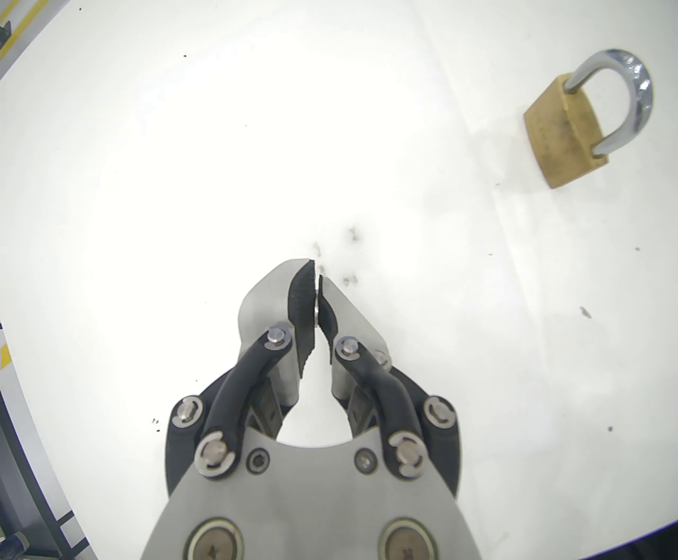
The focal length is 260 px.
Report the depth value at the spot at pixel (465, 258). (Unit: centimetres)
approx. 14.1 cm
Tell me how far into the scene the spot at pixel (71, 159) sits, measured from the camera. (Unit: centimetres)
approx. 20.3 cm
How far is the spot at pixel (240, 173) from where the picture was taken in centimetres?
approx. 17.1 cm
What is the depth value of the spot at pixel (249, 27) in centimetres?
approx. 16.4 cm
